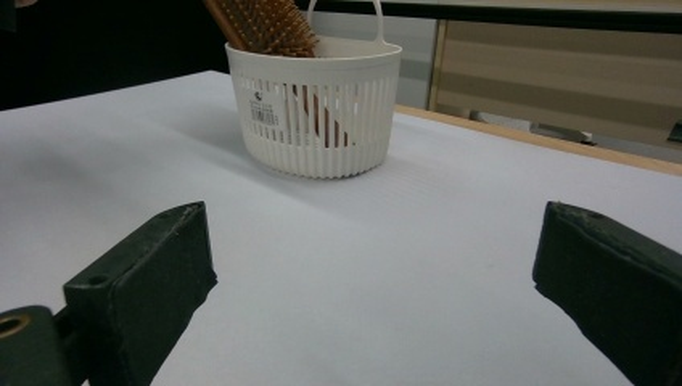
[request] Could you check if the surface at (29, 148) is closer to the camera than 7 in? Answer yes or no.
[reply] No.
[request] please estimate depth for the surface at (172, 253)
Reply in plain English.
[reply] The camera is 2.8 in from the surface at (172, 253).
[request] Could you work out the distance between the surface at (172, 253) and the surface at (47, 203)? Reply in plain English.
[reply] 10.9 in or so.
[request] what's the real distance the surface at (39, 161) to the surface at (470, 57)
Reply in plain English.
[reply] About 54.6 in apart.
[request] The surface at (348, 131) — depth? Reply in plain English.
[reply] 11.2 in from the camera.
